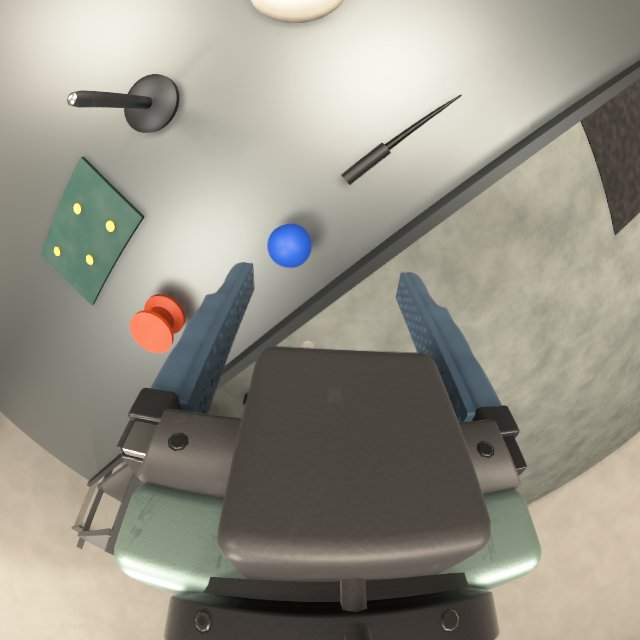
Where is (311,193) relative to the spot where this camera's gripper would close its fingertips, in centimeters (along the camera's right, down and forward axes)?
(-1.4, -12.5, 16.7)

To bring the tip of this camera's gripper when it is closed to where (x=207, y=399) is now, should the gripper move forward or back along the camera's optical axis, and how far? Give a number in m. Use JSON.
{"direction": "back", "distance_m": 0.074}

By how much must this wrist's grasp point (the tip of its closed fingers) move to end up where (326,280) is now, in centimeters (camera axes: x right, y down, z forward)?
(0.5, -3.0, 22.9)

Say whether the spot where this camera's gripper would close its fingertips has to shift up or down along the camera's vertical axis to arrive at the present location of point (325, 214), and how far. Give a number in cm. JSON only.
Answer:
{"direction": "up", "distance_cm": 10.3}

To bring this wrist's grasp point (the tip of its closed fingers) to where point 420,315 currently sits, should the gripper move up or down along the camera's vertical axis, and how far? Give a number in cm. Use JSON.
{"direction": "down", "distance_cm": 2.0}

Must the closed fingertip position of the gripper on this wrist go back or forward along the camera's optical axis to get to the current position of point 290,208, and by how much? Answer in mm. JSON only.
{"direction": "forward", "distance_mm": 177}

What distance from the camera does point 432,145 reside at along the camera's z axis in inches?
11.65

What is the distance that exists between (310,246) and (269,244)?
46mm

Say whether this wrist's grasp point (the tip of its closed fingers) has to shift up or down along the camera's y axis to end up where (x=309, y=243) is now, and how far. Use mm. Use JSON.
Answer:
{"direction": "up", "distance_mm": 64}

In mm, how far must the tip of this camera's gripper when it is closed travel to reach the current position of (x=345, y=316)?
1296

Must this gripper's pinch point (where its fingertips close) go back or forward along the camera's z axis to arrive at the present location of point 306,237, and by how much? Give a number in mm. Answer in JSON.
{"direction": "forward", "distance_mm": 163}

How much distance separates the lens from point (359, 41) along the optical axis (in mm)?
231

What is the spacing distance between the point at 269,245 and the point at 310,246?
46 millimetres

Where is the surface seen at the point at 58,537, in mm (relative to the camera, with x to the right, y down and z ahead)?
(-3262, 2713, 2079)

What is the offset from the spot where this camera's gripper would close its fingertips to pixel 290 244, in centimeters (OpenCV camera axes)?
(-3.5, -5.9, 15.3)

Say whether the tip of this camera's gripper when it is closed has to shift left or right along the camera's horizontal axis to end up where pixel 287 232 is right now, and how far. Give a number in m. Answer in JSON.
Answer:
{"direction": "left", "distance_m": 0.039}

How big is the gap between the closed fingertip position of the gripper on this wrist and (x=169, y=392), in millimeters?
110

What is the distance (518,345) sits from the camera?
155.2 centimetres

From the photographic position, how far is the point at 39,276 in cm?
38.6

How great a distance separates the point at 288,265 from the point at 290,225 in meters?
0.045
